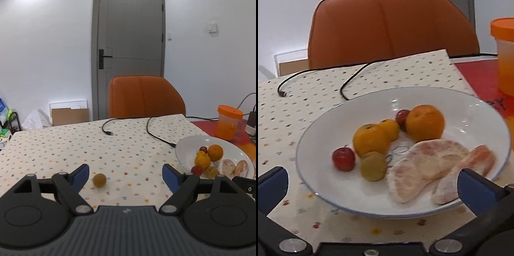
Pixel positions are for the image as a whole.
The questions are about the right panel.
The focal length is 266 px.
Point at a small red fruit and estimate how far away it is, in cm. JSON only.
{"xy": [343, 158], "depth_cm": 25.6}
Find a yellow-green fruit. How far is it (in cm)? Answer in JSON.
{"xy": [373, 165], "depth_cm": 23.5}
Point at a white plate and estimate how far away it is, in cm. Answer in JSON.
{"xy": [488, 116], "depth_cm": 25.7}
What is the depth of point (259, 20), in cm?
167.8
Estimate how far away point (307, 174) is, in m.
0.222
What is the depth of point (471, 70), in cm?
47.1
